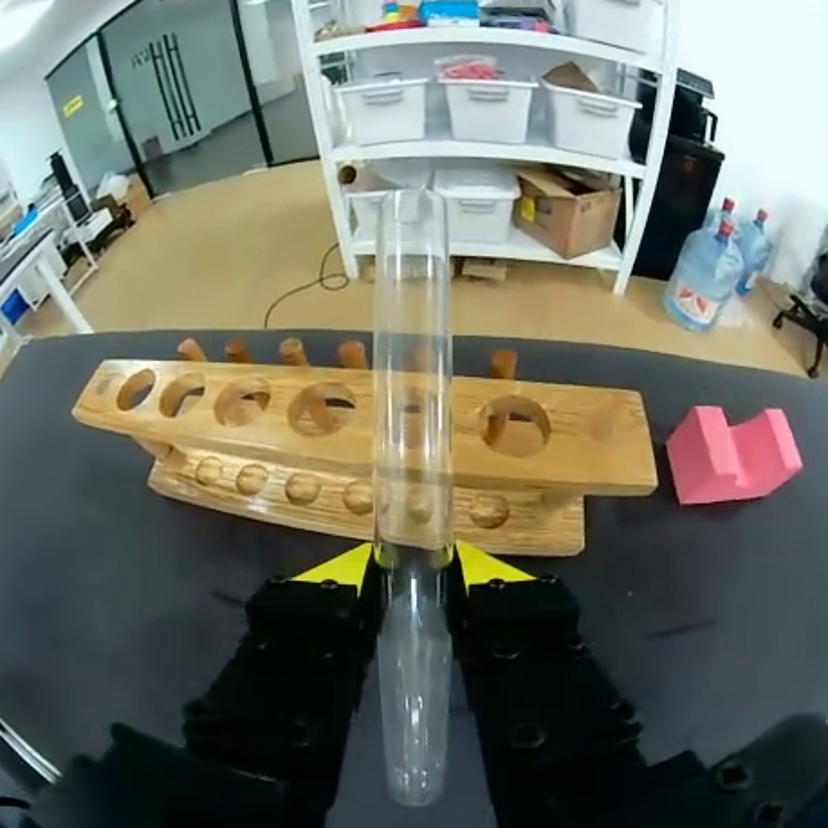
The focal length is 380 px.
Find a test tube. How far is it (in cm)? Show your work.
Location: (412, 262)
Edge pixels: (376, 497), (451, 497)
Size in the image = 451 − 376 = 75 px
Physical size ≈ 2.0 cm
Depth = focal length × physical size ÷ size in the image = 380 × 2.0 ÷ 75 = 10.1 cm
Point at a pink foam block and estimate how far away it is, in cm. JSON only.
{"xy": [722, 464], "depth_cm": 14.8}
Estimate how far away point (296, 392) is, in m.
0.121
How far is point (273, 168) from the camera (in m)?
2.621
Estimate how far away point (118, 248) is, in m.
2.221
